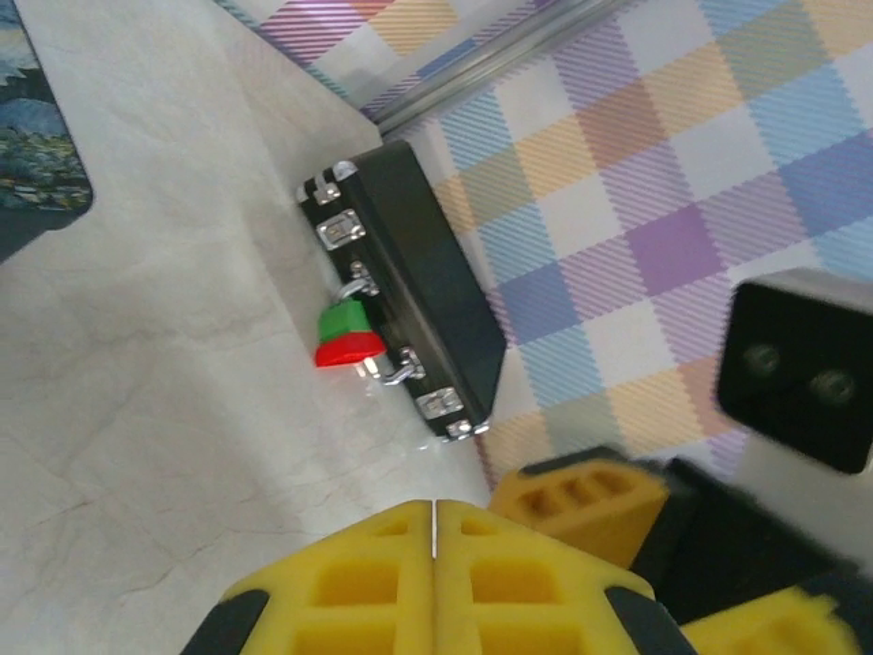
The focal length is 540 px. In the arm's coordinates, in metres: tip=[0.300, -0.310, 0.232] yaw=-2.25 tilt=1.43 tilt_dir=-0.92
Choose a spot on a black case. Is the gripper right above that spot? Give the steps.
Black case: at (371, 208)
Spot straight below the gripper: left of the image
Offset right in the image ≈ 0.107 m
Offset up in the image ≈ 0.385 m
Image right, in the arm's axes = (cos(yaw), sin(yaw)) = (cos(-2.25), sin(-2.25)) = (-0.628, -0.778)
Image up, in the arm's axes = (-sin(yaw), cos(yaw)) = (0.778, -0.628)
Move = offset right × image right + offset up × image up = 0.107 × (-0.628, -0.778) + 0.385 × (0.778, -0.628) = (0.232, -0.325) m
Target = tip + move = (0.300, -0.310) + (0.232, -0.325) = (0.532, -0.635) m
Distance to move = √(0.232² + (-0.325)²) = 0.399 m
Lined up (within 0.02 m)? 0.399 ≥ 0.02, so no
